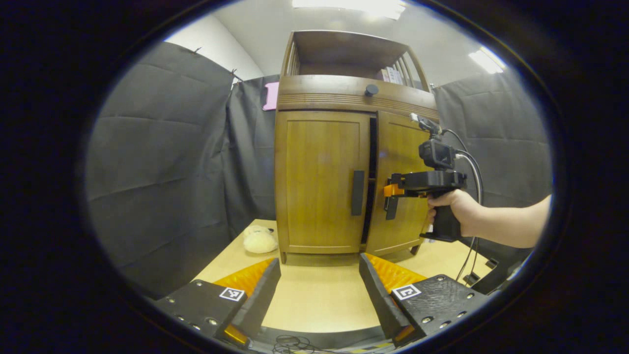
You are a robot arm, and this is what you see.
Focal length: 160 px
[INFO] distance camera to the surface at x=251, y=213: 131.5 cm
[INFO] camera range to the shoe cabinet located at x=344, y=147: 49.0 cm
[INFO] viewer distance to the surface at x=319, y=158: 50.0 cm
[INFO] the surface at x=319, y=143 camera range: 49.0 cm
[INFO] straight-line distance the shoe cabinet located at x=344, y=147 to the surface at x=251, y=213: 115.0 cm
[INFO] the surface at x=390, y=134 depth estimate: 44.0 cm
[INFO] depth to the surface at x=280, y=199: 53.7 cm
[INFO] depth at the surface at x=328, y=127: 47.8 cm
